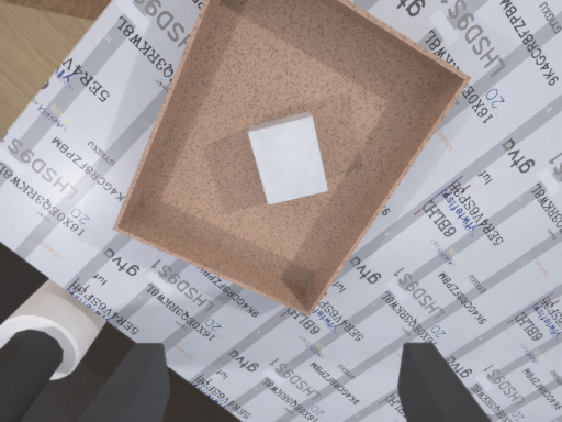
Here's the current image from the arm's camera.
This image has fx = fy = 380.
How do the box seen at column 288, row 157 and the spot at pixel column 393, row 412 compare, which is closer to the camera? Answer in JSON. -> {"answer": "box seen at column 288, row 157"}
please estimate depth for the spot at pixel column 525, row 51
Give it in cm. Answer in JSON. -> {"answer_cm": 31.6}
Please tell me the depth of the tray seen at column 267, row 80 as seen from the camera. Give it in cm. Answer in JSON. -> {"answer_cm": 32.1}
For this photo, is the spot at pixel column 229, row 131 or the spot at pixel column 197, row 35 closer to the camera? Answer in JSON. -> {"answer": "spot at pixel column 197, row 35"}
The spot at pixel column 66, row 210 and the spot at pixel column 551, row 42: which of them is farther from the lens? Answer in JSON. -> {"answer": "spot at pixel column 66, row 210"}
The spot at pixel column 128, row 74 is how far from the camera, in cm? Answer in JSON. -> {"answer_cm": 32.2}
